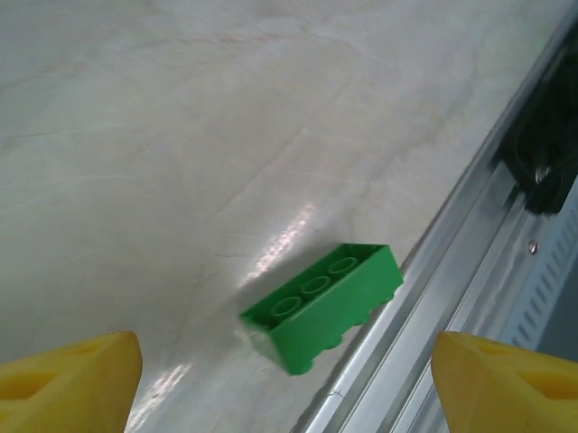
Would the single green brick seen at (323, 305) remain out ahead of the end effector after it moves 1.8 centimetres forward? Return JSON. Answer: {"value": true}
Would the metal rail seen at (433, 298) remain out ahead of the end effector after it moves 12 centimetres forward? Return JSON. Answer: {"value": false}
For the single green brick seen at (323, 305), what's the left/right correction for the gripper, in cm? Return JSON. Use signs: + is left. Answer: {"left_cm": -1.5}
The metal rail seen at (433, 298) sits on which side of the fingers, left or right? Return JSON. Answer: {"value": "right"}
